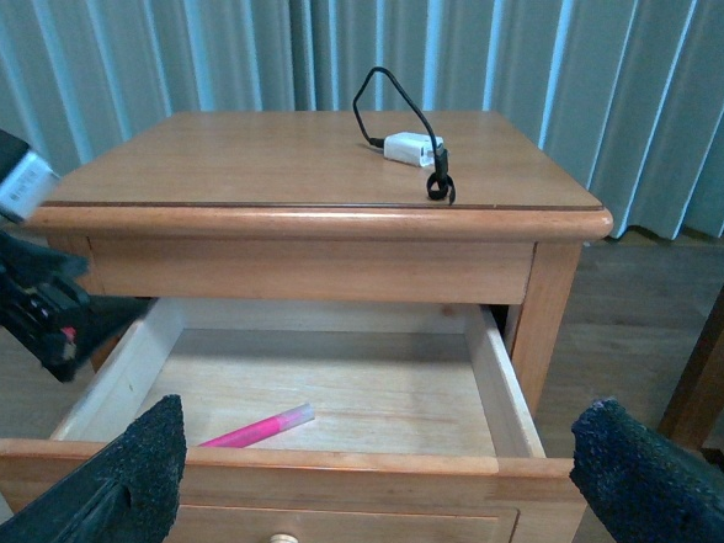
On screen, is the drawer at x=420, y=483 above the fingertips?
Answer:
No.
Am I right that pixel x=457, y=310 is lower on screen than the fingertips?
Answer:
No.
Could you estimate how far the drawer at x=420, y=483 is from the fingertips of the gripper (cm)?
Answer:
Around 20.5 centimetres, I'd say.
